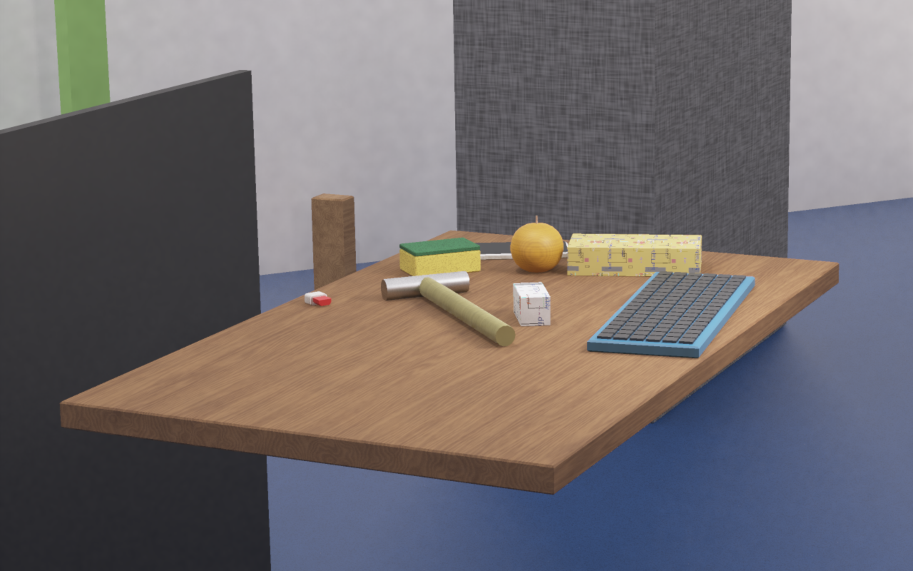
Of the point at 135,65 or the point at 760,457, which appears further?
the point at 135,65

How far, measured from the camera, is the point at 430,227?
601.1 centimetres

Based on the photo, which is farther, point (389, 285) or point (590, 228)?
point (590, 228)

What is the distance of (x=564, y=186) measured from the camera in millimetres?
4446

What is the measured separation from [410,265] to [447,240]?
7.5cm

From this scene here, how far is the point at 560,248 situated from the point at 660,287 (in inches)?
7.36

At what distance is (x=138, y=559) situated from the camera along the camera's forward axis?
316.8 centimetres

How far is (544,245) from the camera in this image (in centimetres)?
292.1

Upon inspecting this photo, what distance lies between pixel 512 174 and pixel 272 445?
7.393 ft

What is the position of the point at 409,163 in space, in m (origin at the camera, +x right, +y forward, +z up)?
(-0.126, 5.945, 0.325)

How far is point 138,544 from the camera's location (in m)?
3.167

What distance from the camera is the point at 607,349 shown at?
255.2cm

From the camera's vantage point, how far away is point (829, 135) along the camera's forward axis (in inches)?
256.09

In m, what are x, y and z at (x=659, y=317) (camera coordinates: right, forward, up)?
(0.239, 2.639, -0.038)

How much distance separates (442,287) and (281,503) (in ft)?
4.465

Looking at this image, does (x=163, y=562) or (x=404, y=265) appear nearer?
(x=404, y=265)

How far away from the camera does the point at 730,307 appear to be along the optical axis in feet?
8.854
